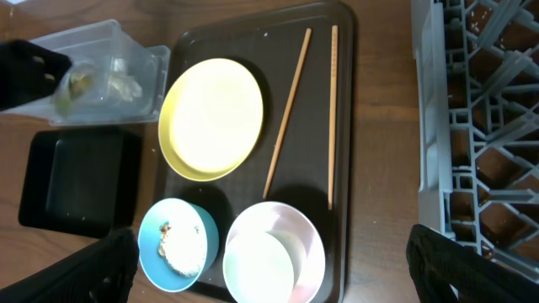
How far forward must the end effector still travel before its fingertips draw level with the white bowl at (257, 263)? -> Along the gripper's pointing direction, the white bowl at (257, 263) lies ahead of the fingertips by 5 in.
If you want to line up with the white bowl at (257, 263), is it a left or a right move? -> Compared with the jaws, the white bowl at (257, 263) is off to the left.
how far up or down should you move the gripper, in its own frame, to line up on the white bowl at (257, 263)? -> The TCP, moving up or down in the gripper's own frame to center on the white bowl at (257, 263), needs to go 6 in down.
